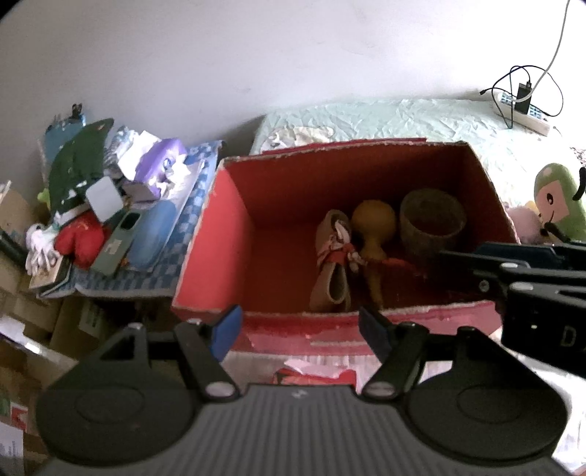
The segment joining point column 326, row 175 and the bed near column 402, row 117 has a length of 32.1 centimetres.
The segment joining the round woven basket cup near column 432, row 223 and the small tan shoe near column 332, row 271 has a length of 14.9 centimetres.
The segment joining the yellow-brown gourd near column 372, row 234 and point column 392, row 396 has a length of 27.2 centimetres.
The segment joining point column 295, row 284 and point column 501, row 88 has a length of 67.1 centimetres.
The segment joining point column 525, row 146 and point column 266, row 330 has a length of 57.7 centimetres.
